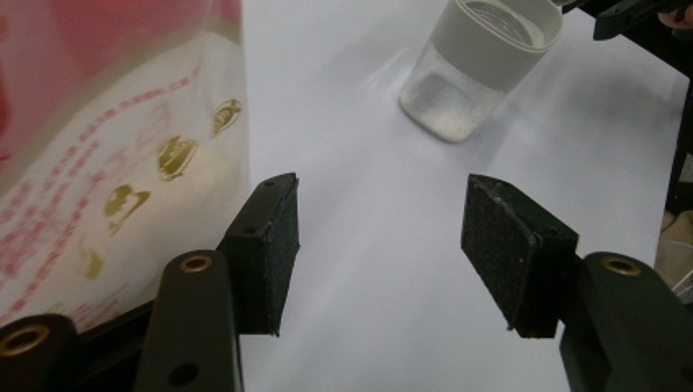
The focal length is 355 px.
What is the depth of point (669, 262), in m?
0.311
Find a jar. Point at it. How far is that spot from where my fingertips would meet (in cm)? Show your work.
Where the fingertips would meet: pixel (378, 216), depth ≈ 11.2 cm
Jar: pixel (474, 69), depth ≈ 23.7 cm
Ahead = object depth - fingertip depth = 23.7 - 11.2 = 12.5 cm
Right of the fingertips ≈ 7.7 cm
Down from the fingertips ≈ -9.1 cm
Distance = √(ahead² + right² + down²) = √(12.5² + 7.7² + (-9.1)²) = 17.3 cm
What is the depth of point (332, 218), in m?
0.243
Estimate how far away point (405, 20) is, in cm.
37.0
